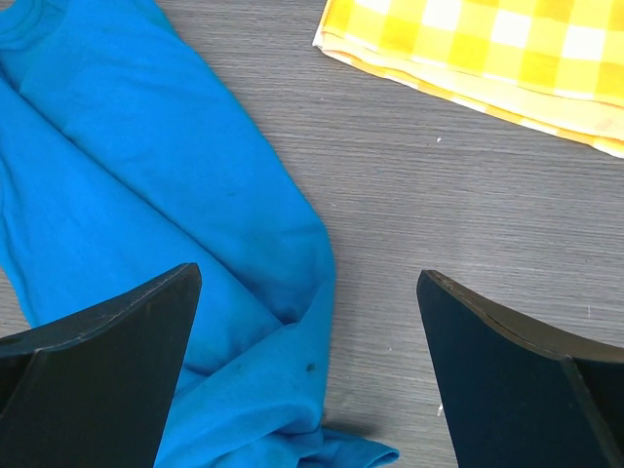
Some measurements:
Which way should the gripper drift, right or left, to steer clear of the orange-and-white checked cloth at pixel [536, 63]?
A. right B. left
Answer:
B.
With x increasing rightward, is the step dx from the image centre to the orange-and-white checked cloth at pixel [536, 63] positive?
A. yes B. no
Answer:
A.
